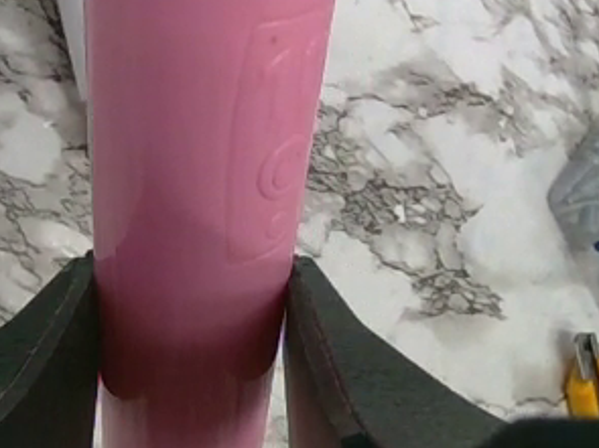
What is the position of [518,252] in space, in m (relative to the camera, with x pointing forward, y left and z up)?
(0.413, -0.110, -0.014)

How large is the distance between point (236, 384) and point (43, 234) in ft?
0.447

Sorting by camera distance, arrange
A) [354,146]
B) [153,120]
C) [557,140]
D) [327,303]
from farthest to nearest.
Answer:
[557,140] > [354,146] > [327,303] > [153,120]

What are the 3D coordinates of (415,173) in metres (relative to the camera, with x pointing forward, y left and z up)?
(0.360, -0.051, 0.023)

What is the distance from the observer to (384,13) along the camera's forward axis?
1.131 feet

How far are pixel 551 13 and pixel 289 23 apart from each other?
1.220 ft

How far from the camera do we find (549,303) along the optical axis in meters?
0.434

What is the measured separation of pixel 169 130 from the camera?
0.322 ft

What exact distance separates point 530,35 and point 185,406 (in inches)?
13.45

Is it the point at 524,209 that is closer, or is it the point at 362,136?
the point at 362,136

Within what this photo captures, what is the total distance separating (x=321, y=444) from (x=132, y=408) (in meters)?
0.061

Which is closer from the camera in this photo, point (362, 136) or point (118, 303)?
point (118, 303)

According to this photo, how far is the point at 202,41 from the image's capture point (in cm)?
9.0

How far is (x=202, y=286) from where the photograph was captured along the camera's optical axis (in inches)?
4.51

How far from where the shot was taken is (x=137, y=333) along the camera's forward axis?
0.123 meters

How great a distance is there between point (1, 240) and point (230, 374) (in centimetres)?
13.6

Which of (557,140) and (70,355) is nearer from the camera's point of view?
(70,355)

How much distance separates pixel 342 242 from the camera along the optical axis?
1.091 feet

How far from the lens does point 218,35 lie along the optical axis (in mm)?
90

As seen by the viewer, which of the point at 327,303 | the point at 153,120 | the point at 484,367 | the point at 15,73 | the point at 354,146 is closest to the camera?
the point at 153,120

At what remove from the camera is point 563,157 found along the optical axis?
0.440 metres

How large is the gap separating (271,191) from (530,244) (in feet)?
1.102

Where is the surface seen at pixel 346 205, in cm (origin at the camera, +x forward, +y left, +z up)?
(33.3, -1.9, 0.8)
